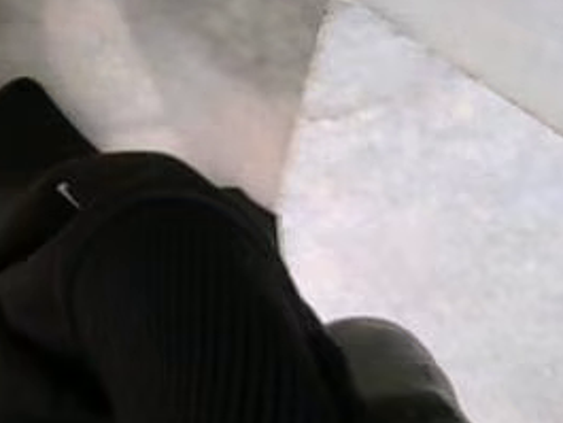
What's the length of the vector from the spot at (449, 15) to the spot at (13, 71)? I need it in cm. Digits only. 32.4
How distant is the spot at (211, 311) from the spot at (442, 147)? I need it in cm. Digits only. 61.3
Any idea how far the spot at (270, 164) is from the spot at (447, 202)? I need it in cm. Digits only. 13.4
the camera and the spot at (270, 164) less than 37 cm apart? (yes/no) no
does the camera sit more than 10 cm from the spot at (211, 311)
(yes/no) no
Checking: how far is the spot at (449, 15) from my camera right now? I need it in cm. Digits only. 68.6
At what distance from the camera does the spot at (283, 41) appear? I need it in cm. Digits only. 66.0
